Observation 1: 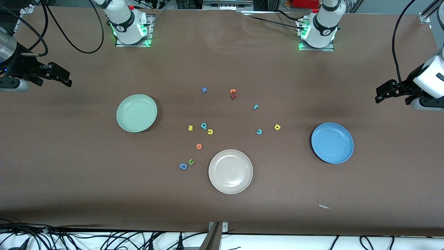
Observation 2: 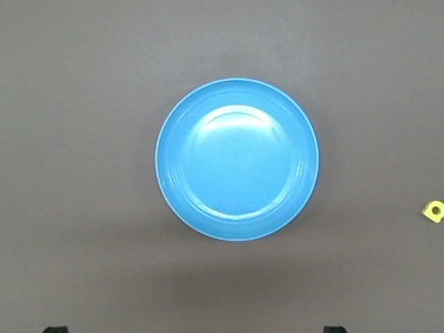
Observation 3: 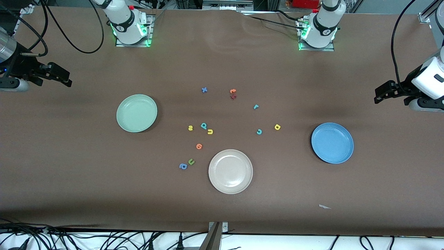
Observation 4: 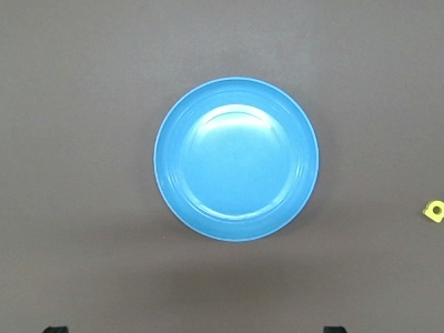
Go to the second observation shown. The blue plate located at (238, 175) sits fifty-four centimetres from the camera.
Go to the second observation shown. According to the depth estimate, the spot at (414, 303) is fifty-six centimetres from the camera.
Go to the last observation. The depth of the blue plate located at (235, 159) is fifty-four centimetres.
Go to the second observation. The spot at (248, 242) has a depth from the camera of fifty-five centimetres.
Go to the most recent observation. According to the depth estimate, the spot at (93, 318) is fifty-six centimetres from the camera.
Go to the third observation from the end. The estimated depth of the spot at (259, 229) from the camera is fifty-three centimetres.
